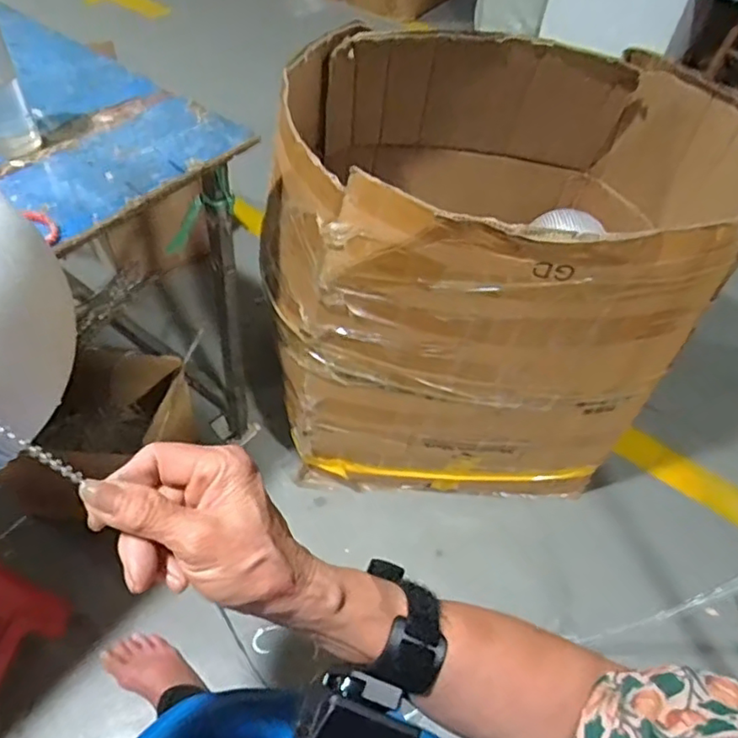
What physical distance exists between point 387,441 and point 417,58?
723 millimetres

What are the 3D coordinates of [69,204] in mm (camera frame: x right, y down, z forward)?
(-352, -193, 717)

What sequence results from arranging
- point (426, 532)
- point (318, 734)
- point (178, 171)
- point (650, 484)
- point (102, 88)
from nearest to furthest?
point (318, 734) < point (178, 171) < point (102, 88) < point (426, 532) < point (650, 484)

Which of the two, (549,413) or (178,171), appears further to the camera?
(549,413)

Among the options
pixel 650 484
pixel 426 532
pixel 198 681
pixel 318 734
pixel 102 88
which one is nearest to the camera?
pixel 318 734

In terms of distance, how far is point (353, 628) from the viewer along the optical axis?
31.2 cm

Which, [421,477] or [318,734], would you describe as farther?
[421,477]

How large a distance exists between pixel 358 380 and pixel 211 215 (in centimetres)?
34.8

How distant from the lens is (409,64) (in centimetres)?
114.7

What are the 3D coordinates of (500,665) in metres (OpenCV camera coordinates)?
(0.072, 0.162, 0.328)

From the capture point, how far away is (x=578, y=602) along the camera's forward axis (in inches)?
49.00

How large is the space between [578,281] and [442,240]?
187mm

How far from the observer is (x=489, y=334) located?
874mm

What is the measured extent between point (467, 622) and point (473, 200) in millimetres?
1343

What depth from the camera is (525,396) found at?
3.215 ft

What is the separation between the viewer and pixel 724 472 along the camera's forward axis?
1552 mm

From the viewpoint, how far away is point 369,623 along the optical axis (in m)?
0.31

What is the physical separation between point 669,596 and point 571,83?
1.06 m

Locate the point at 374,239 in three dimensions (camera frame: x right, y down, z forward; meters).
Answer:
(0.007, -0.168, 0.786)

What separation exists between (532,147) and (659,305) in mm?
690

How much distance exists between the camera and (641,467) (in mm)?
1428

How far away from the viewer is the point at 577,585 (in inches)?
49.81

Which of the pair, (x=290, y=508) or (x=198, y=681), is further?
(x=290, y=508)
